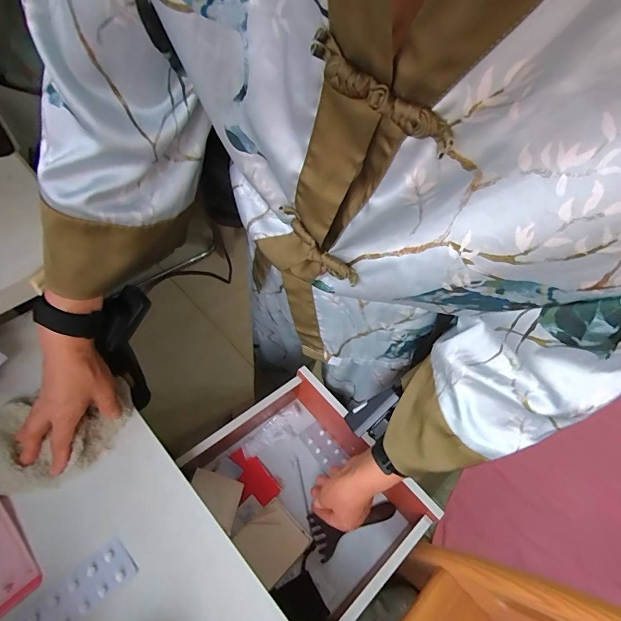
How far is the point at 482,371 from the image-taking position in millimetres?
305

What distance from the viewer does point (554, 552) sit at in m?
0.669

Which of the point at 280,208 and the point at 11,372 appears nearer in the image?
the point at 280,208

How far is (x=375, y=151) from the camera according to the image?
0.219 m

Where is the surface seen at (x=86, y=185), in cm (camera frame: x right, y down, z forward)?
(-17.4, -9.7, 29.5)

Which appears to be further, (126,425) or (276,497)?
(276,497)

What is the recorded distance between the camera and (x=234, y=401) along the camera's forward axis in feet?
4.301

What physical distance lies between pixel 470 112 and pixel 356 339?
11.08 inches

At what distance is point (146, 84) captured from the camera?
0.275m

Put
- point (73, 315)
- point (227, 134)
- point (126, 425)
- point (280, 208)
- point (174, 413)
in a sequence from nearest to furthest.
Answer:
1. point (227, 134)
2. point (280, 208)
3. point (73, 315)
4. point (126, 425)
5. point (174, 413)

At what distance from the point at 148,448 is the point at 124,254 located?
0.249m

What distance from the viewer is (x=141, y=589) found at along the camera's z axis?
37.2cm

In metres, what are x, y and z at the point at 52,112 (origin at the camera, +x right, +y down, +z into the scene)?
(-0.191, -0.146, 0.283)

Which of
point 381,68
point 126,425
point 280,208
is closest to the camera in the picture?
point 381,68

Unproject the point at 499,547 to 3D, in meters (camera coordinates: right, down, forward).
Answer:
(0.343, 0.430, 0.663)

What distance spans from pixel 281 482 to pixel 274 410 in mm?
105

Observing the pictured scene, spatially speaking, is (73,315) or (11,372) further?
(11,372)

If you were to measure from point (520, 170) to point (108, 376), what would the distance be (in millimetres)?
408

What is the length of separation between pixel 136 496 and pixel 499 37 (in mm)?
500

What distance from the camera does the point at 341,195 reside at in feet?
0.817

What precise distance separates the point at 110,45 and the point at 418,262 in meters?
0.241

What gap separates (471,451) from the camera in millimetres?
326

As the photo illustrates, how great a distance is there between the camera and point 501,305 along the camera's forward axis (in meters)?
0.233
